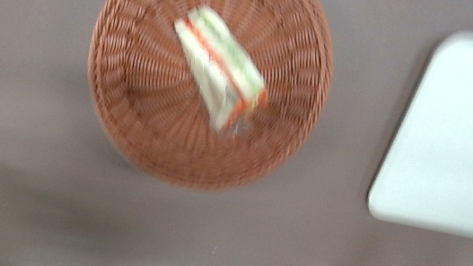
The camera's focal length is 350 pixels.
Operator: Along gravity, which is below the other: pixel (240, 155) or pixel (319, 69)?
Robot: pixel (240, 155)
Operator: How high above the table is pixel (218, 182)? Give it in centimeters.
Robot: 4.9 cm
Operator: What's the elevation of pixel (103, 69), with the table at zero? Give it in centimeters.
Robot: 4.2 cm
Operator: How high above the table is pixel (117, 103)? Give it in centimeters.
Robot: 2.9 cm
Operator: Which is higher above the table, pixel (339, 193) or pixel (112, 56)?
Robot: pixel (112, 56)
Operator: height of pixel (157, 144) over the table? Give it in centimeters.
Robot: 2.0 cm
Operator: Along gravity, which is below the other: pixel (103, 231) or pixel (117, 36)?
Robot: pixel (103, 231)
